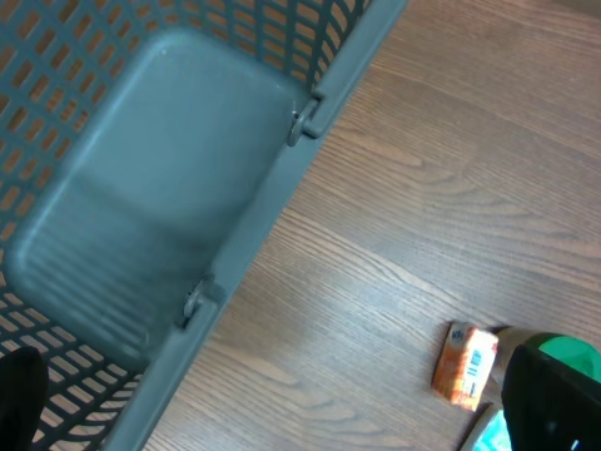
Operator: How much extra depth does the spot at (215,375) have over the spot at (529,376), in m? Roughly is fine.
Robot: Approximately 0.37 meters
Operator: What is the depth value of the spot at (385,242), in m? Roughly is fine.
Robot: Approximately 0.47 meters
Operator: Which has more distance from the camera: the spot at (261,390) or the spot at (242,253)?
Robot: The spot at (261,390)
